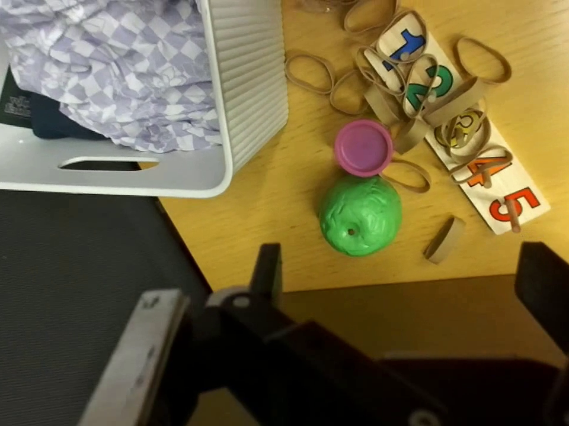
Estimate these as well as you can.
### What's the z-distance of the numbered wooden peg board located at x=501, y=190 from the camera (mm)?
409

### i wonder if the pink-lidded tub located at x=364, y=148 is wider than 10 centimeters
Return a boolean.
false

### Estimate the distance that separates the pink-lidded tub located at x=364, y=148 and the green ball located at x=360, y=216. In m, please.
0.060

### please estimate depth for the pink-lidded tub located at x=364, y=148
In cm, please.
37.8

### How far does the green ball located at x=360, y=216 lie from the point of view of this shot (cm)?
38.8

